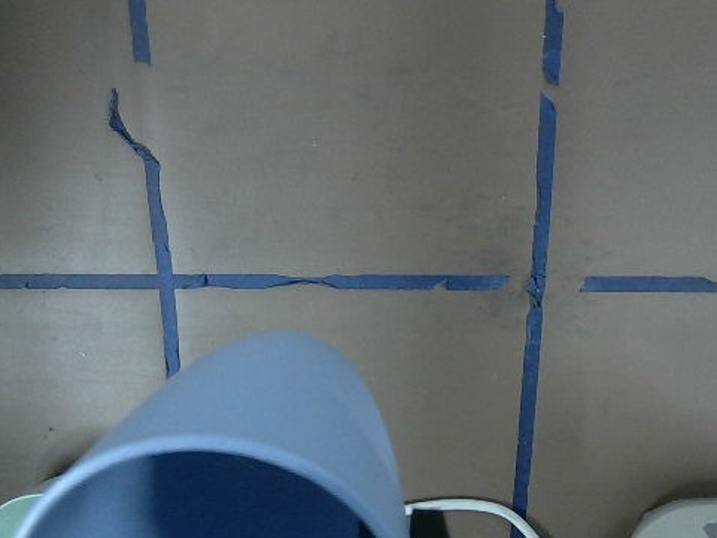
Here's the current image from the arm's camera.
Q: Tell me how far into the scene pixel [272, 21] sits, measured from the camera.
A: Around 0.399 m
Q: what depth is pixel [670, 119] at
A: Around 0.399 m
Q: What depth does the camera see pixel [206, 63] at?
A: Around 0.407 m
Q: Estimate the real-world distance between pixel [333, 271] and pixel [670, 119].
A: Around 0.217 m
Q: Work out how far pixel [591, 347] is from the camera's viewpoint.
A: Around 0.439 m
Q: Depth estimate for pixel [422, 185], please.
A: Around 0.418 m
